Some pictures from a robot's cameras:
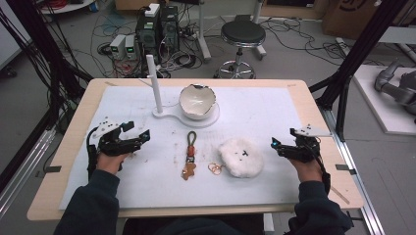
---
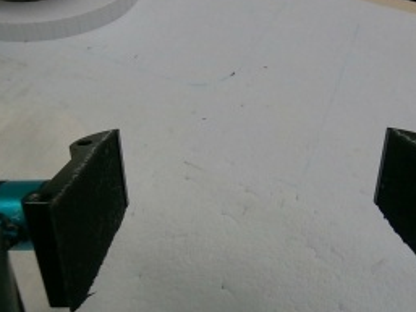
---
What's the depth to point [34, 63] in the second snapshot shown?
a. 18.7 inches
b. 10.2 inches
b.
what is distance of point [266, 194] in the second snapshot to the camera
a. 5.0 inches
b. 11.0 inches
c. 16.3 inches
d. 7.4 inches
d.
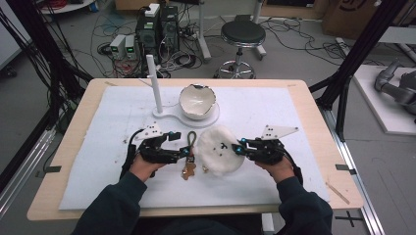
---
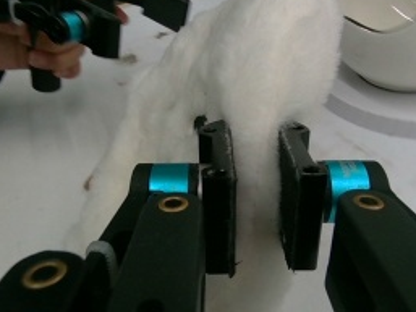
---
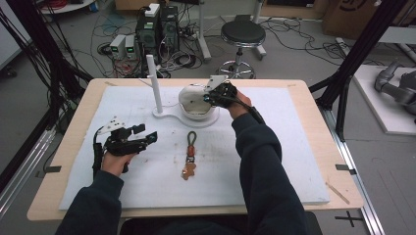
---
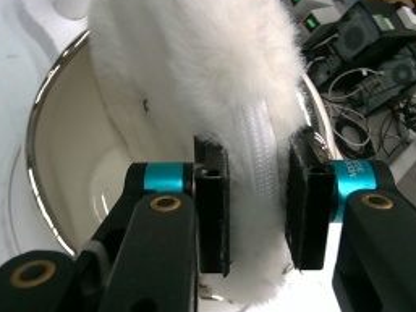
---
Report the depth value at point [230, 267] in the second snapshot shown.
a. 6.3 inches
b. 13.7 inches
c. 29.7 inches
a.
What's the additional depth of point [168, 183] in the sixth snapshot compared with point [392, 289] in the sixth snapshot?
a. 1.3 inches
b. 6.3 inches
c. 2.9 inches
a.
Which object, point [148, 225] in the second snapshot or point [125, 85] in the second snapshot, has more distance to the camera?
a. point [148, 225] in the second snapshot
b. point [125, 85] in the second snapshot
b.
